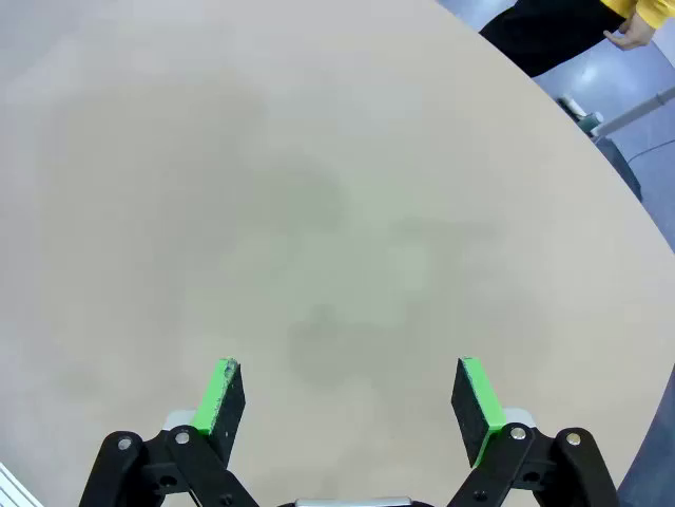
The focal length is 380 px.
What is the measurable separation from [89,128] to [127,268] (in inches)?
4.75

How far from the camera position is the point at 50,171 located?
9.25 inches

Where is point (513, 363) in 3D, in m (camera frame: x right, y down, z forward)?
(0.140, 0.082, 0.277)

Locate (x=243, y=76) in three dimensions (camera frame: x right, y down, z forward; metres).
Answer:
(-0.075, -0.144, 0.268)

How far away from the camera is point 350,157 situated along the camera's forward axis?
0.274 m

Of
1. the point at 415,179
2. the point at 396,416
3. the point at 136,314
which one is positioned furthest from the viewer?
the point at 415,179

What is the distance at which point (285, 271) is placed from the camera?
0.257 metres

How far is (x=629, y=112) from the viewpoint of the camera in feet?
4.351

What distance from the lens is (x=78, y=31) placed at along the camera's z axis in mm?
249

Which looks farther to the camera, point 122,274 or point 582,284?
point 582,284

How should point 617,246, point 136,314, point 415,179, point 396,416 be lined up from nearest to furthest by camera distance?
point 136,314 < point 396,416 < point 415,179 < point 617,246

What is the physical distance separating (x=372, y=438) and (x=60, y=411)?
0.778ft

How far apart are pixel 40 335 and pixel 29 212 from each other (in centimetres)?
9.6

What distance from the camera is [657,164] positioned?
147.2 centimetres

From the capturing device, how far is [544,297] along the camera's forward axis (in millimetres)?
288

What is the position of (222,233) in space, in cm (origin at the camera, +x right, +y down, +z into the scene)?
(-8.0, -1.9, 25.3)

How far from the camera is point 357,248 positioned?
0.267 meters

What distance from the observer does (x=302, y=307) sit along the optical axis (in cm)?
25.6

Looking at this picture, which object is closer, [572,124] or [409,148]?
[409,148]

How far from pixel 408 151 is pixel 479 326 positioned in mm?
145

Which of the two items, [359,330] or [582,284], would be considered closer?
[359,330]

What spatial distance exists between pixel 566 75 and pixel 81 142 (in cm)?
190.6

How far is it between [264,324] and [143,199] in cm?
12.4
